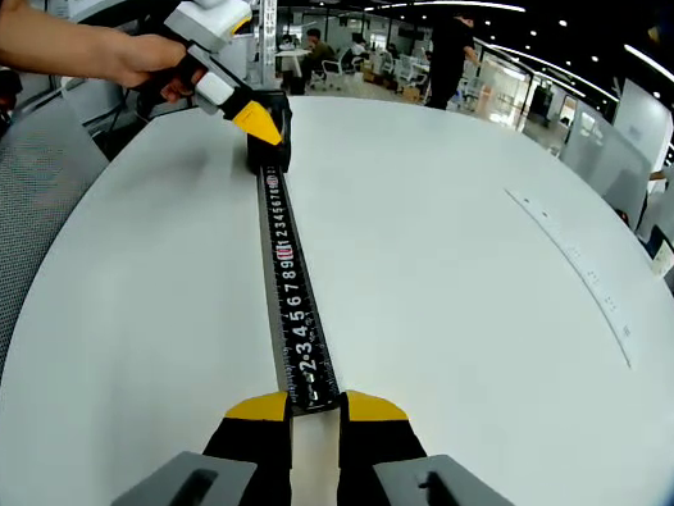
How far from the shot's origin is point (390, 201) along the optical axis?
25.7 centimetres

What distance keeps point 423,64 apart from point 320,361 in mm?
4972

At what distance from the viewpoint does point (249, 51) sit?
2.784 feet

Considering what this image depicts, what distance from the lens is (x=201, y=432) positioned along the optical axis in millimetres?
100

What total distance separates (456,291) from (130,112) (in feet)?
4.084

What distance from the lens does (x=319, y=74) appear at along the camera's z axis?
3384 mm

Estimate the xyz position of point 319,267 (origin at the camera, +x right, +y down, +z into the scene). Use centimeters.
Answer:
(-1.2, 1.0, 18.7)

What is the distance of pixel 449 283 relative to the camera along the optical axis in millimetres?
191

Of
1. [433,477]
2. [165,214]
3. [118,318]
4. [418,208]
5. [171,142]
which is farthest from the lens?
[171,142]

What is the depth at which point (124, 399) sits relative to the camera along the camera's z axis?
3.88 inches

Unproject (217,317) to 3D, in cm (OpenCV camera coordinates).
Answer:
(-7.1, 3.9, 14.8)

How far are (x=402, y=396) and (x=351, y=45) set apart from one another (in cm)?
559.6

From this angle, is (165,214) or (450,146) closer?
(165,214)

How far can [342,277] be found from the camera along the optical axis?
183 mm

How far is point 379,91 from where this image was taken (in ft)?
12.748

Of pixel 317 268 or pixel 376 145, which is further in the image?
pixel 376 145

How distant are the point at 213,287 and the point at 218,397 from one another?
7.4 cm

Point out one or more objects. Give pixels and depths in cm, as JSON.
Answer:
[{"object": "case", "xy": [273, 160], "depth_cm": 25.8}, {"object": "blade", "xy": [291, 304], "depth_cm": 14.8}]
